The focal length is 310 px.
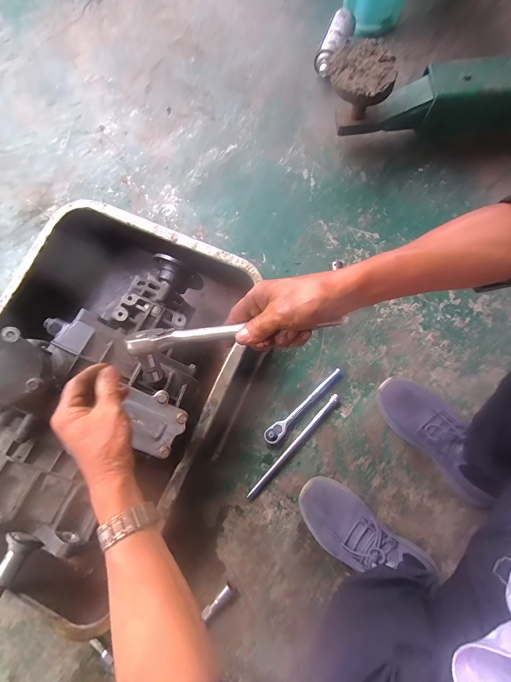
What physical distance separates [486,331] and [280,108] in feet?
2.299

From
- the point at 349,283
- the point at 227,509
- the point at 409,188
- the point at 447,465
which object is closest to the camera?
the point at 349,283

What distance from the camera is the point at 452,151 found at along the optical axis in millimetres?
719

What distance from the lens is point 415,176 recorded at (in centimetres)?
71.1

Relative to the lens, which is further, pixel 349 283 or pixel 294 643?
pixel 294 643

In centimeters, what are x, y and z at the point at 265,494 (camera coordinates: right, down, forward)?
(1.8, 28.2, 57.0)

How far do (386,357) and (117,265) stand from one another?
0.586m

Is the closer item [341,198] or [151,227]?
[151,227]

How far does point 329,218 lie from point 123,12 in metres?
0.779

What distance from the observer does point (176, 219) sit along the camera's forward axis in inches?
27.47

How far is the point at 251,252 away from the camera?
67.7 cm

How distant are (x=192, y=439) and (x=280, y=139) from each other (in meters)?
0.695

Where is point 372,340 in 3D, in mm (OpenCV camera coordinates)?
(238, -1, 630)

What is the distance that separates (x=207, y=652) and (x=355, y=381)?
18.64 inches

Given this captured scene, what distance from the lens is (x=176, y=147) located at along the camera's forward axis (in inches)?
28.60

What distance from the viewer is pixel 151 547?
0.887ft

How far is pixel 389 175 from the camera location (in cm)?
71.3

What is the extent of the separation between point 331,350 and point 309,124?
55.1 centimetres

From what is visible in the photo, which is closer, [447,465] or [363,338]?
[447,465]

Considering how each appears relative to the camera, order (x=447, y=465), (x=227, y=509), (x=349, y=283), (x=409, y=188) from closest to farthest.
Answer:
(x=349, y=283)
(x=447, y=465)
(x=227, y=509)
(x=409, y=188)

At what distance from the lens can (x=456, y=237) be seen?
0.283 m

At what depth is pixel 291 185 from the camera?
2.334 feet

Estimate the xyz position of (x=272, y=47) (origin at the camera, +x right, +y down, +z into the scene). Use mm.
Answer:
(45, -754, 796)
